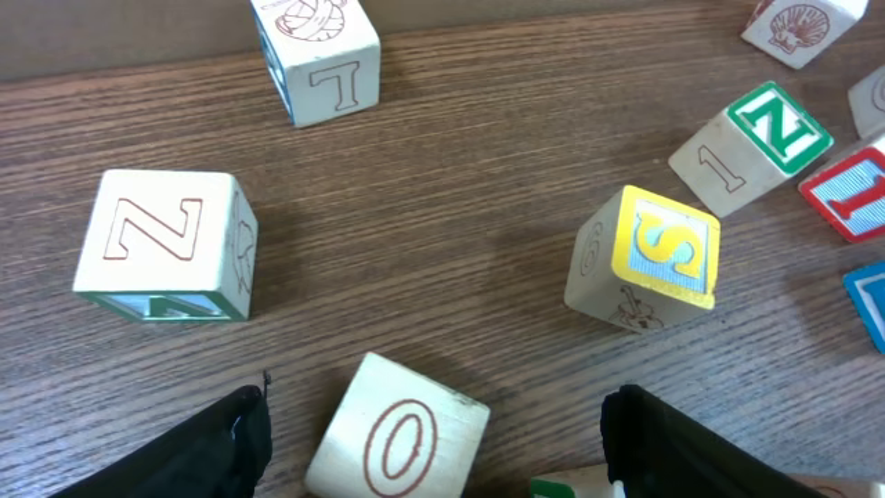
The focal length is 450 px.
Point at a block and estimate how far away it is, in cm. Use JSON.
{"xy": [168, 256], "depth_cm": 10.1}
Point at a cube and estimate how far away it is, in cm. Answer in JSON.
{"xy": [643, 271], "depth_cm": 11.5}
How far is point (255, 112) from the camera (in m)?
0.155
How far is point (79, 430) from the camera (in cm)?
11.1
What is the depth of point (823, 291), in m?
0.164
